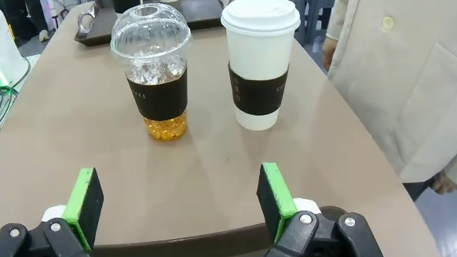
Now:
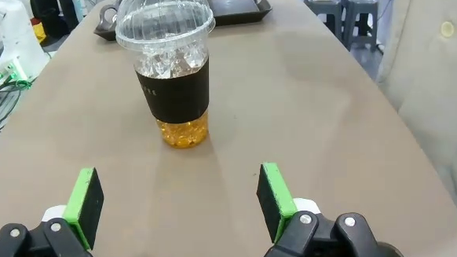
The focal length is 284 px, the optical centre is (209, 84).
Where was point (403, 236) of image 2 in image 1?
[355, 205]
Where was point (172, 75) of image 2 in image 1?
[159, 82]
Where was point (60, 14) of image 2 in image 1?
[28, 15]
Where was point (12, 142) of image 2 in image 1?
[10, 146]
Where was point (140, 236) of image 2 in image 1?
[139, 215]
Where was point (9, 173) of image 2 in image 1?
[13, 174]
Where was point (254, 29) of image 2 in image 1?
[221, 32]
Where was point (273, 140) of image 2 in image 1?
[242, 130]
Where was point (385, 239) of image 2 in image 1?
[339, 207]
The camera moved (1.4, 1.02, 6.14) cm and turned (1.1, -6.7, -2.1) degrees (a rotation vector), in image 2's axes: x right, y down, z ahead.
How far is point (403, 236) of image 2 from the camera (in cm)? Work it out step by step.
Match in image 1: (355, 205)
Lens distortion: too large to triangulate
Estimated depth ~ 18.8 cm
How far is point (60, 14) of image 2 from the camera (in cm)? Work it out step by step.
Match in image 1: (28, 15)
Lens distortion: too large to triangulate
Estimated depth ~ 302.6 cm
